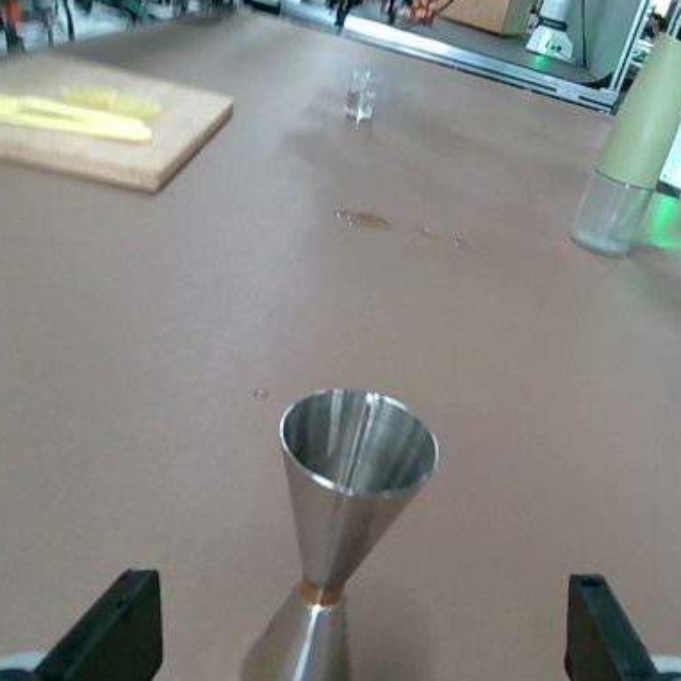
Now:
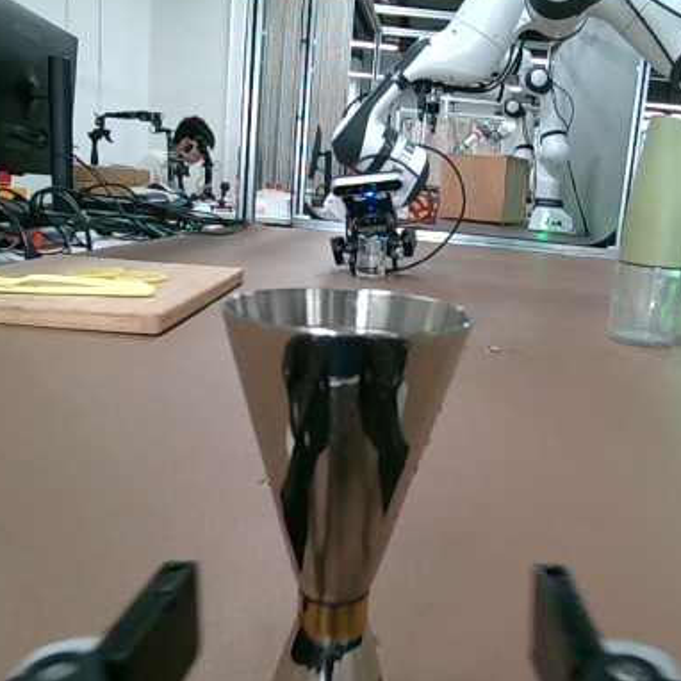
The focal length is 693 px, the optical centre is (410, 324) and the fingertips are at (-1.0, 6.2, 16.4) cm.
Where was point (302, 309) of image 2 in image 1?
[325, 431]
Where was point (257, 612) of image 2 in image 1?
[258, 527]
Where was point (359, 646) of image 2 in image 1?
[341, 602]
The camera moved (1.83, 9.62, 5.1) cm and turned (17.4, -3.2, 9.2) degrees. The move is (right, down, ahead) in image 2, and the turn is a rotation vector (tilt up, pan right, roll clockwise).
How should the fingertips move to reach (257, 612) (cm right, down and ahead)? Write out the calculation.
Same point in image 1: (258, 527)
Lens distortion: small
Without the rotation = (258, 527) rotated by (-17.4, 3.2, -9.2) degrees = (335, 806)
Disparity in y = 806 - 612 = 194 px
Pixels from centre = 806 - 324 = 482 px
Depth = (focal length * move down - pixels from centre * move ahead) / disparity = (693 * 9.62 - 482 * 5.1) / 194 = (6666.66 - 2458.2) / 194 = 4208.46 / 194 = 21.7 cm
Right of the camera = (x - centre x) * depth / focal length = (257 - 410) * 21.7 / 693 = -4.8 cm
Down from the camera = (y - centre y) * depth / focal length = (612 - 324) * 21.7 / 693 = 9.0 cm
Offset = (right, down, depth) - fingertips = (-4.8, 9.0, 21.7) - (-1.0, 6.2, 16.4) = (-3.8, 2.8, 5.3) cm
Between the fingers? no
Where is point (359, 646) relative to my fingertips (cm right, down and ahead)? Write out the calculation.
Same point in image 1: (341, 602)
Lens distortion: small
Without the rotation = (341, 602) rotated by (-17.4, 3.2, -9.2) degrees = (444, 895)
Disparity in y = 895 - 646 = 249 px
Pixels from centre = 895 - 324 = 571 px
Depth = (focal length * move down - pixels from centre * move ahead) / disparity = (693 * 9.62 - 571 * 5.1) / 249 = (6666.66 - 2912.1) / 249 = 3754.56 / 249 = 15.1 cm
Right of the camera = (x - centre x) * depth / focal length = (359 - 410) * 15.1 / 693 = -1.1 cm
Down from the camera = (y - centre y) * depth / focal length = (646 - 324) * 15.1 / 693 = 7.0 cm
Offset = (right, down, depth) - fingertips = (-1.1, 7.0, 15.1) - (-1.0, 6.2, 16.4) = (-0.1, 0.8, -1.3) cm
Between the fingers? yes
